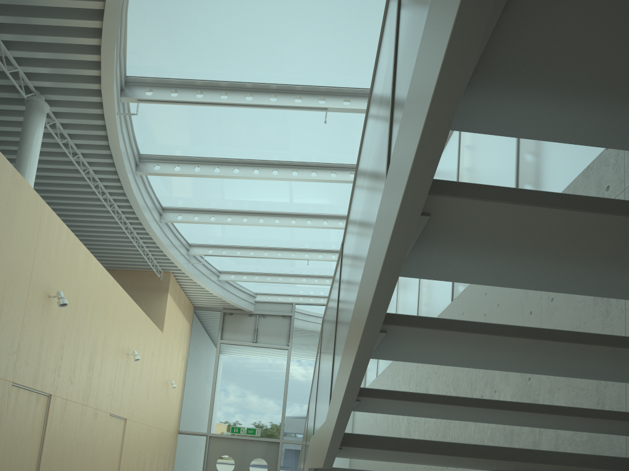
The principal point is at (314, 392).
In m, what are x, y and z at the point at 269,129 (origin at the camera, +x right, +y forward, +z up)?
(-0.62, 7.23, 3.63)

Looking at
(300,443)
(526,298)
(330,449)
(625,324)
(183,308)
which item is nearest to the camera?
(330,449)

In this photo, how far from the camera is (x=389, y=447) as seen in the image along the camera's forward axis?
2548 mm

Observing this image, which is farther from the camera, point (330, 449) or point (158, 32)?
point (158, 32)

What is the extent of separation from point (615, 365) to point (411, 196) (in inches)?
47.7

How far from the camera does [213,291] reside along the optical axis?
12.9 meters

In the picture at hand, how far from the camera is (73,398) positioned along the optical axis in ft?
23.3

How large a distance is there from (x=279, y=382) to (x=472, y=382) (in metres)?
9.75

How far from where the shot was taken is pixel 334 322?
301 cm

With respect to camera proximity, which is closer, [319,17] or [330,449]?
[330,449]

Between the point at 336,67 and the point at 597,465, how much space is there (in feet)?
18.1

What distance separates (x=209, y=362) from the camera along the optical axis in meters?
14.5

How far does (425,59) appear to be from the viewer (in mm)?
964

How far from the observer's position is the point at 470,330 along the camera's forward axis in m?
1.61

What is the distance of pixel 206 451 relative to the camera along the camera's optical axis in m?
14.1

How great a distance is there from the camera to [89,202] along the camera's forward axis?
27.7 ft

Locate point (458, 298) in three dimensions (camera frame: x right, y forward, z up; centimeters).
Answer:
(160, 581, 103)

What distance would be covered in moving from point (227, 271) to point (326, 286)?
2670 millimetres

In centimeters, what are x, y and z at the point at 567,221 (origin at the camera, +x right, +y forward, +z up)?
(58, 121, 39)

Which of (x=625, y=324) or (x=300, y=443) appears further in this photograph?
(x=300, y=443)

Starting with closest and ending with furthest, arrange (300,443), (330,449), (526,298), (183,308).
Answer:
(330,449) → (526,298) → (183,308) → (300,443)

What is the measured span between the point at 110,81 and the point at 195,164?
2.51m

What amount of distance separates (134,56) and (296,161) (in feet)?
9.07
